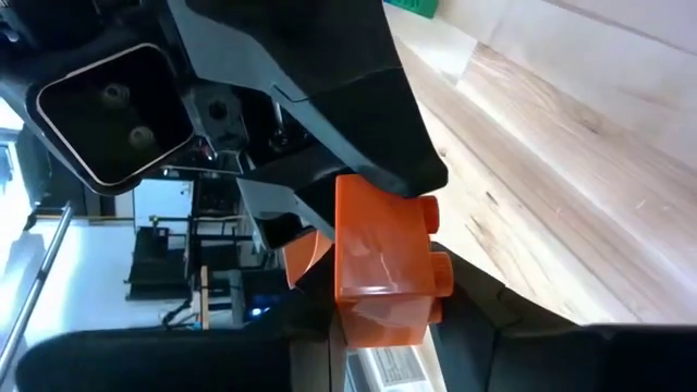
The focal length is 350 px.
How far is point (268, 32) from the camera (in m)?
0.086
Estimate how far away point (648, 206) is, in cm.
19.2
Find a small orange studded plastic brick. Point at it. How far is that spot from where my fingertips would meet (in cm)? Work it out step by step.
Where the fingertips would meet: pixel (384, 261), depth ≈ 11.0 cm
Small orange studded plastic brick: pixel (383, 253), depth ≈ 7.8 cm
Ahead = object depth − fingertip depth = 7.8 − 11.0 = -3.2 cm
Right of the fingertips ≈ -0.3 cm
Down from the fingertips ≈ -0.7 cm
Total distance = √(ahead² + right² + down²) = √((-3.2)² + (-0.3)² + (-0.7)²) = 3.3 cm
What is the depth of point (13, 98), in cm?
10.7
